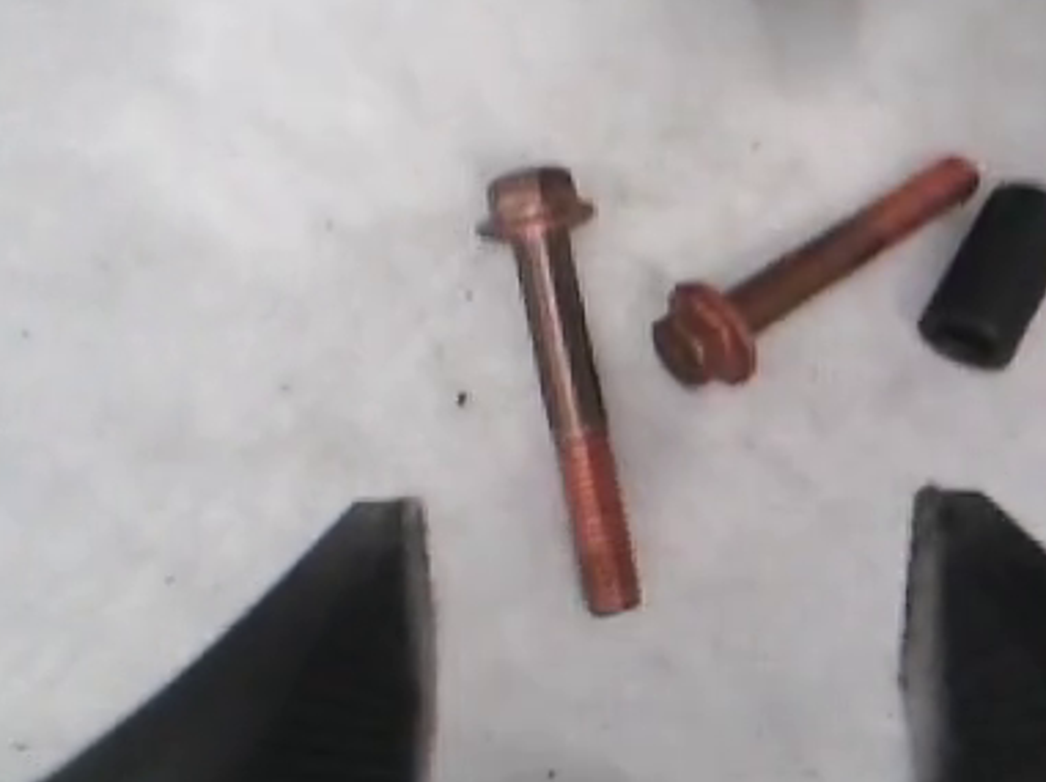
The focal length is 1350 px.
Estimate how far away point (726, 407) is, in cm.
22.3
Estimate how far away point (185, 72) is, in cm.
21.0
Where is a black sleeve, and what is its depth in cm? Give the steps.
Location: (997, 270)
Endpoints: (954, 361), (1044, 191)
Size in the image = sqrt((1044 - 954)^2 + (361 - 191)^2) = 192 px
True size ≈ 3.3 cm
Depth = focal length * true size / size in the image = 1350 * 3.3 / 192 = 23.2 cm
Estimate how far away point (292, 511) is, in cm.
19.8
